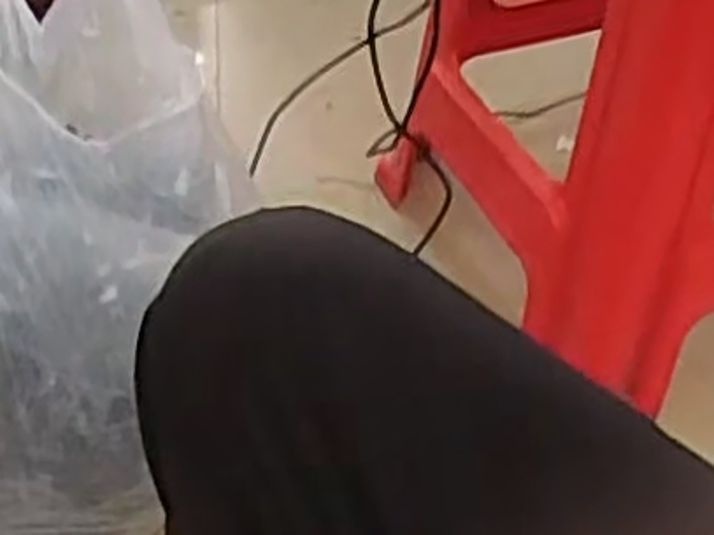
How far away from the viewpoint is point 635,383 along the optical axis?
942mm

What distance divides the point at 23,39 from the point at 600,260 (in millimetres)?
464

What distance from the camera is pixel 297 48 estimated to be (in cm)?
147.3

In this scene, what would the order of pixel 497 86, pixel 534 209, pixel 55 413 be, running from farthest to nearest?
pixel 497 86 → pixel 534 209 → pixel 55 413

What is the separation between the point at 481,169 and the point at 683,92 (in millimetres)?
180

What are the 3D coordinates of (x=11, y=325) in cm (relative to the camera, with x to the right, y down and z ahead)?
(-21.0, 3.5, 70.8)

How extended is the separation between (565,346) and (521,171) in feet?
0.476

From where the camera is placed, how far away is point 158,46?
0.811 metres

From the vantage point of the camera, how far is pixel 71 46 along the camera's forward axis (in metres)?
0.831

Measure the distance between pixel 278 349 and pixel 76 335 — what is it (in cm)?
32.8

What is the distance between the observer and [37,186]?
2.208ft

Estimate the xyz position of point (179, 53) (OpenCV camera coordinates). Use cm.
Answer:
(-12.5, -15.1, 82.7)

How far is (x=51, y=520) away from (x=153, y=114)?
29.0 cm

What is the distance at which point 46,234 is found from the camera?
27.18 inches

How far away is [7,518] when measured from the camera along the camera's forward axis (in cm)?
78.4

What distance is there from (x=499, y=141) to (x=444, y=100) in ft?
0.200

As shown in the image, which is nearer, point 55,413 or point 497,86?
point 55,413

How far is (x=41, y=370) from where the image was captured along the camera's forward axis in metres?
0.729

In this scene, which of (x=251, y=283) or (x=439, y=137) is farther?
(x=439, y=137)

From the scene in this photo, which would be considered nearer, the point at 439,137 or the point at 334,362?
the point at 334,362

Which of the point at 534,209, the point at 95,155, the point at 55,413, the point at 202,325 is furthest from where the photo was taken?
the point at 534,209

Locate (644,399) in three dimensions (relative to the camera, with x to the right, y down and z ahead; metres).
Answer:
(0.229, 0.105, 0.944)

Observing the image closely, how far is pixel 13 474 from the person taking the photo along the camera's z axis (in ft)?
2.487
